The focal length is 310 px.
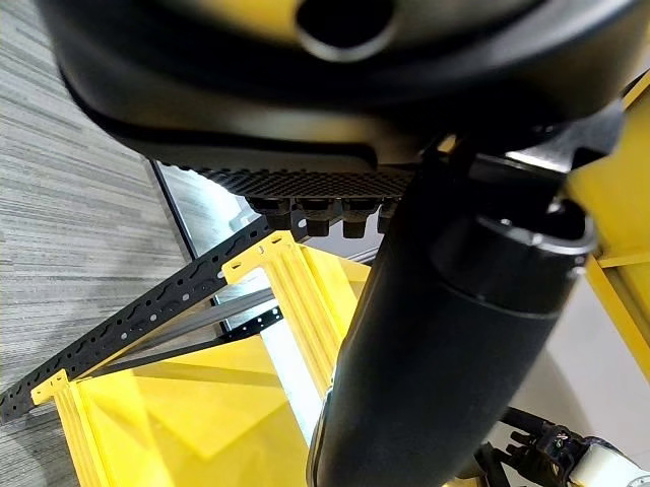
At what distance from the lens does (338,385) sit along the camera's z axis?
7.0 centimetres

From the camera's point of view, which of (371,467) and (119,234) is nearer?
(371,467)

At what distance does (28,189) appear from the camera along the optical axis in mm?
631

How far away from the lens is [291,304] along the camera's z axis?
0.293 metres

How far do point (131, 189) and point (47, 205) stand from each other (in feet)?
0.768

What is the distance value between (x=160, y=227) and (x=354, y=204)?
0.949 meters

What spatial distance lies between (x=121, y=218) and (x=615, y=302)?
1122mm

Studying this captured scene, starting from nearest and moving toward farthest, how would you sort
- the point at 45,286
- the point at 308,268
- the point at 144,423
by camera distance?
the point at 308,268 < the point at 144,423 < the point at 45,286

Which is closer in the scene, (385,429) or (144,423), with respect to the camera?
(385,429)

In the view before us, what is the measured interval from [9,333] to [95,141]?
56.6cm

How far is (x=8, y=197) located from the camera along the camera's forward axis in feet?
1.937

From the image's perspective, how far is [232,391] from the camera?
666 mm

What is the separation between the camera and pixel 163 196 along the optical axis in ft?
3.170

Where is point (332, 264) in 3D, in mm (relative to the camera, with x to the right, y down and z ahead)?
(-9, 11, 358)

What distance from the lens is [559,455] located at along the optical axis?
30.1 cm

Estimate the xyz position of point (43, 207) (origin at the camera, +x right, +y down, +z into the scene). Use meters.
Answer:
(-0.622, -0.099, 0.640)

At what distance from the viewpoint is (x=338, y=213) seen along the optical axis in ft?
0.471

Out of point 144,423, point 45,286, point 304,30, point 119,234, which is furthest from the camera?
point 119,234

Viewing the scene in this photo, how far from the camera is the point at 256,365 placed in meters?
0.775

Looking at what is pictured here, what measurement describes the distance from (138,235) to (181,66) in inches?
36.92

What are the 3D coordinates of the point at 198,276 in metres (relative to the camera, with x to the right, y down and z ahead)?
(-0.167, 0.025, 0.363)

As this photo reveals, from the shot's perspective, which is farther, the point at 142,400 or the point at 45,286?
the point at 45,286

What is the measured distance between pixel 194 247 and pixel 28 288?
0.428 meters
